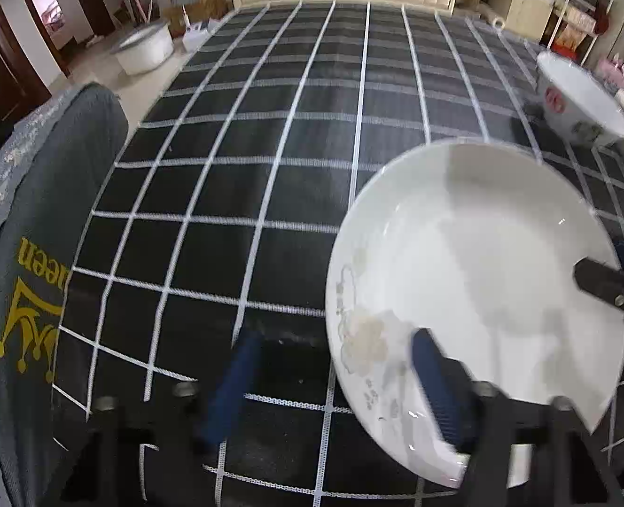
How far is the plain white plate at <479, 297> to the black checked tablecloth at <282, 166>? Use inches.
About 5.6 inches
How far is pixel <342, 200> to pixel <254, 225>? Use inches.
About 2.1 inches
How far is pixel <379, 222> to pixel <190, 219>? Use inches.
About 4.5 inches
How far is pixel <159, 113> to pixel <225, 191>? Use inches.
About 5.4 inches
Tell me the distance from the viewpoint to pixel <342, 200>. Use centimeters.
About 16.5 centimeters
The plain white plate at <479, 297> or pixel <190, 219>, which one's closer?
The plain white plate at <479, 297>
